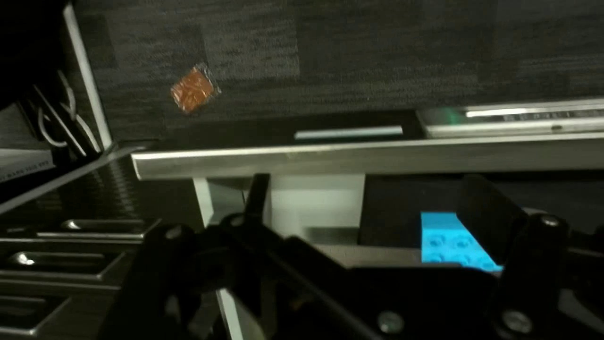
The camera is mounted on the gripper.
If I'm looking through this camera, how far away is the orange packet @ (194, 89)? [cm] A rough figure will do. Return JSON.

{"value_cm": 115}

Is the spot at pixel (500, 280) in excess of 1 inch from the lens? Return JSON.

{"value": true}

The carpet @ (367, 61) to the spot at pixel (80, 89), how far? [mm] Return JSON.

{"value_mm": 1002}

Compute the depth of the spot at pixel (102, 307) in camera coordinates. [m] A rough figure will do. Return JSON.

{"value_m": 0.38}

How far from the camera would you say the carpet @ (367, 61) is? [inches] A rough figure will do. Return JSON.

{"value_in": 40}

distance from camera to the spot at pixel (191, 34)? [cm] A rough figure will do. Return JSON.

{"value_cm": 109}

